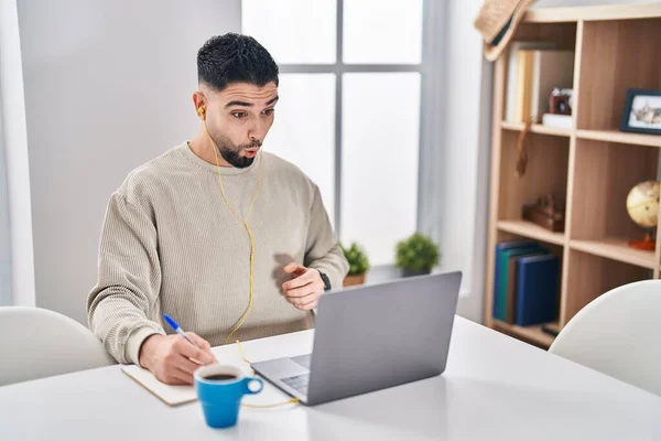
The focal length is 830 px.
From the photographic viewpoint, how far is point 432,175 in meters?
3.56

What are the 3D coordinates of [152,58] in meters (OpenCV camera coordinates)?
(-0.55, -0.50, 2.58)

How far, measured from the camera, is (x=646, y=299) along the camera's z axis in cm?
176

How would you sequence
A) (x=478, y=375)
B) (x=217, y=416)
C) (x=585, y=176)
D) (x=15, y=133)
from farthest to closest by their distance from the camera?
(x=585, y=176) → (x=15, y=133) → (x=478, y=375) → (x=217, y=416)

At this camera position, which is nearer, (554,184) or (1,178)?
(1,178)

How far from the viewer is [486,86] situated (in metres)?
3.29

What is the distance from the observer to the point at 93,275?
2602mm

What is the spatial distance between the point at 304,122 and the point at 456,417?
78.6 inches

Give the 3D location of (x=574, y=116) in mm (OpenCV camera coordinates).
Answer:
(856, -365, 2918)

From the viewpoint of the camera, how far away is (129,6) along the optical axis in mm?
2510

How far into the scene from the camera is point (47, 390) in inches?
55.9

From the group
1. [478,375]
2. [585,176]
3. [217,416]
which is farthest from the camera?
[585,176]

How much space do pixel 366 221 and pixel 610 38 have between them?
46.5 inches

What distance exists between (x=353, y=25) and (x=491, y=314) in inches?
51.0

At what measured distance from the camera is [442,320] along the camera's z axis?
1481mm

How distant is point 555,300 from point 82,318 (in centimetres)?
184

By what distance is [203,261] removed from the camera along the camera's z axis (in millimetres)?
1880

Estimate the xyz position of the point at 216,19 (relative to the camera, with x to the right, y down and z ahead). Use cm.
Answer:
(-37, -65, 268)

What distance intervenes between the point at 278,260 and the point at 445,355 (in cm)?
58

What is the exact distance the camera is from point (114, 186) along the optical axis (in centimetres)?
259

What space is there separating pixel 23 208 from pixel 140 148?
0.39 metres

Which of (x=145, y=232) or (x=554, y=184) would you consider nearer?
(x=145, y=232)

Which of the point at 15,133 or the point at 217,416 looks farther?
the point at 15,133
